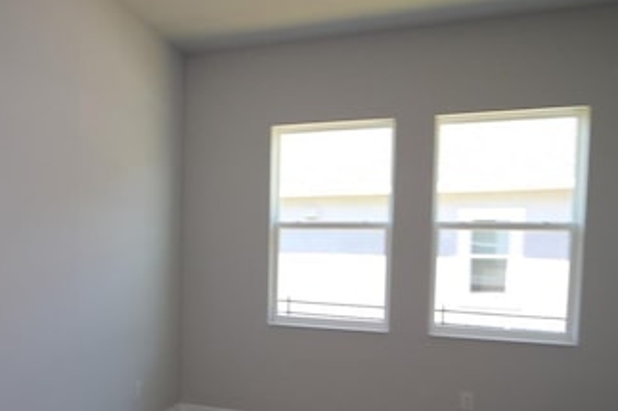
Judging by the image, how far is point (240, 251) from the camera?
12.9ft

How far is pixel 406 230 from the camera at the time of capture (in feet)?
12.2

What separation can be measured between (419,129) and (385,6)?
799 mm

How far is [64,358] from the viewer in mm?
2520

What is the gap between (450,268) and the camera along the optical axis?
3.75m

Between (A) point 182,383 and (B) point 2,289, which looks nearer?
(B) point 2,289

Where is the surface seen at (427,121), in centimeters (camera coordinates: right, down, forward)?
(73, -53, 375)

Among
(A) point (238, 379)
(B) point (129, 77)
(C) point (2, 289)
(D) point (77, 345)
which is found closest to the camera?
(C) point (2, 289)

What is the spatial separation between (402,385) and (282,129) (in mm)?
2018

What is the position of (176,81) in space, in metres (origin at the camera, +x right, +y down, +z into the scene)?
(-1.01, -0.92, 3.93)

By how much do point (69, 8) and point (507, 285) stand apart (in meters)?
3.14

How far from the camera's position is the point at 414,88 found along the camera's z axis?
12.4 feet

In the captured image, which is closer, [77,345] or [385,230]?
[77,345]

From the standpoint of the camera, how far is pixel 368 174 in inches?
153

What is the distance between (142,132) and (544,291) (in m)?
2.79

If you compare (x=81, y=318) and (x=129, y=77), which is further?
(x=129, y=77)

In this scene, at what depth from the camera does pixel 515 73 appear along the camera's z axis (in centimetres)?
368

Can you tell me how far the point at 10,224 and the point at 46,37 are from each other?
97 centimetres

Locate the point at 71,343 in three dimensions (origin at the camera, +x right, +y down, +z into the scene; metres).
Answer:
(-1.29, 0.75, 2.59)

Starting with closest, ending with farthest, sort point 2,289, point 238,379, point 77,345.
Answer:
point 2,289 < point 77,345 < point 238,379

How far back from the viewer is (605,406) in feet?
11.3

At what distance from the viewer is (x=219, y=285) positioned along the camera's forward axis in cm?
394

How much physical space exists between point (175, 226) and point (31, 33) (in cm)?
182
